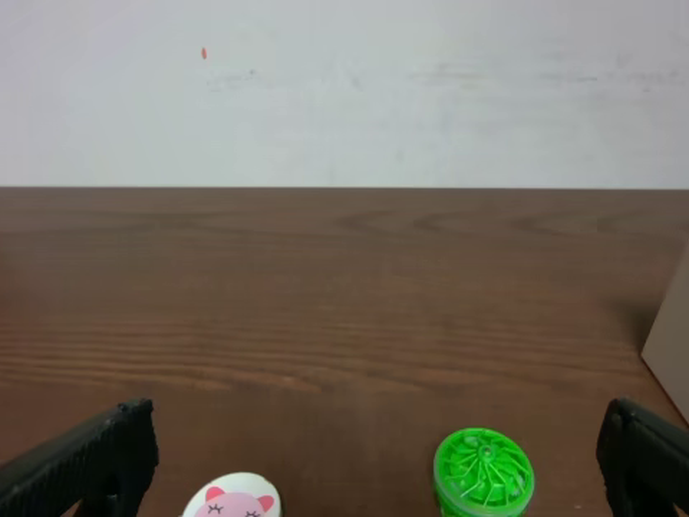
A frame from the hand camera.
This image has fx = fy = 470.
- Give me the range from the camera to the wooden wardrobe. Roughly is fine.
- Not in view.
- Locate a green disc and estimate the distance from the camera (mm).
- x=484, y=471, 234 millimetres
